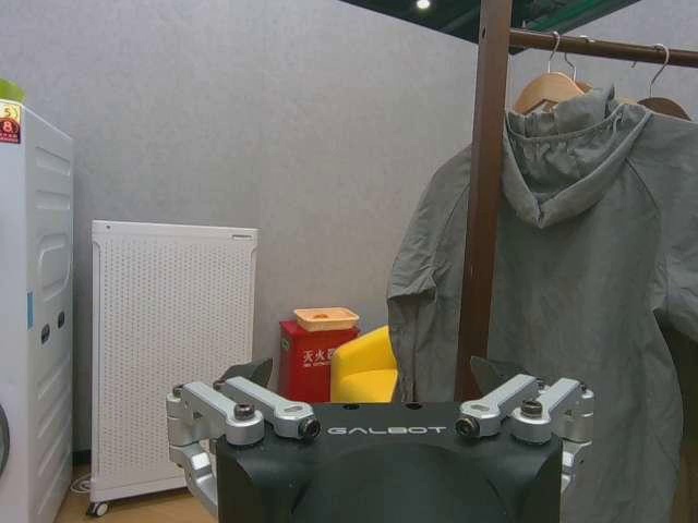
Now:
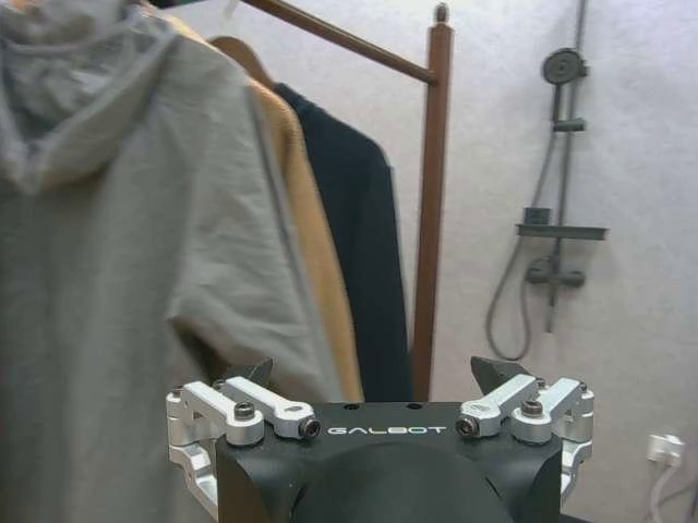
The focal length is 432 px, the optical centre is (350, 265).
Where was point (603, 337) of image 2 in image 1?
out of view
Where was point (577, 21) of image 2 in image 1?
out of view
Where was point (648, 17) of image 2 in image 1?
out of view
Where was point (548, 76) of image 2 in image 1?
out of view
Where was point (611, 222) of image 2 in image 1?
out of view
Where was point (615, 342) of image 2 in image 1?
out of view
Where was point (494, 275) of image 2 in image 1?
out of view
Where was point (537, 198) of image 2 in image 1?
out of view
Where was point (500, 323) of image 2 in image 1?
out of view
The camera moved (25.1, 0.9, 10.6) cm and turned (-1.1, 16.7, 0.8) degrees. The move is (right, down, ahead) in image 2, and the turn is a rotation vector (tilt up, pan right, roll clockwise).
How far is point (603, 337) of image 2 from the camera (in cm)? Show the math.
Same point in image 1: out of view, so can't triangulate
Depth by eye ≈ 150.7 cm
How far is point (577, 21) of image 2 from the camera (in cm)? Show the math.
Same point in image 1: out of view, so can't triangulate
Depth by eye ≈ 144.5 cm
